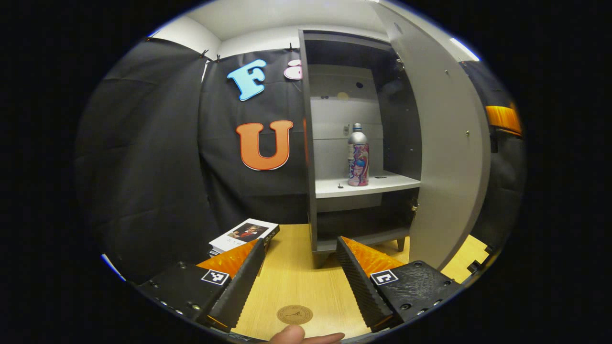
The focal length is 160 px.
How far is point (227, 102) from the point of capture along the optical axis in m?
0.72

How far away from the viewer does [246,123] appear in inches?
29.56

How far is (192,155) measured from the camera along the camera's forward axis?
0.65 m

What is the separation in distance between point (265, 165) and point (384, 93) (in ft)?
2.29

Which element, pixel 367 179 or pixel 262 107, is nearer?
pixel 367 179

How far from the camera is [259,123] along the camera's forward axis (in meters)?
0.75

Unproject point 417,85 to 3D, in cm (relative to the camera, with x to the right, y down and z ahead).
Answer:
(34.6, -30.8, 29.2)

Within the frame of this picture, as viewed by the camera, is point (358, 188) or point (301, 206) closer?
point (358, 188)

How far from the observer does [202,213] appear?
701mm

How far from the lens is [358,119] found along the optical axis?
579mm

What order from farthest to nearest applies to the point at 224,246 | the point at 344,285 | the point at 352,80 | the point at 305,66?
the point at 352,80 > the point at 224,246 > the point at 344,285 > the point at 305,66

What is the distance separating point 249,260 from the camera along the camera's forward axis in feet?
0.32

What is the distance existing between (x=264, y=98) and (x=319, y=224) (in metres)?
0.77

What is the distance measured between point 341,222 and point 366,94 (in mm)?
633

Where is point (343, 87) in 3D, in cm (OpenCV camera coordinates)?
(17.1, -43.1, 55.6)

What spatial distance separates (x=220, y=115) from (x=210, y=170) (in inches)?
14.54

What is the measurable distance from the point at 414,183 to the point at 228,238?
25.69 inches

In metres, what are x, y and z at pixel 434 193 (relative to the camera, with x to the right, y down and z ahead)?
(0.357, 0.061, 0.302)

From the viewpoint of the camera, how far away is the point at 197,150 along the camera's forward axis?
68.3cm

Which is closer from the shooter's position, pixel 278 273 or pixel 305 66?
pixel 305 66

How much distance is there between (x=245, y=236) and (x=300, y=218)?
1.245ft

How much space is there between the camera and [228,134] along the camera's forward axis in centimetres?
74.5

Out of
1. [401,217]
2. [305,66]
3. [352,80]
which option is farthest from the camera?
[352,80]
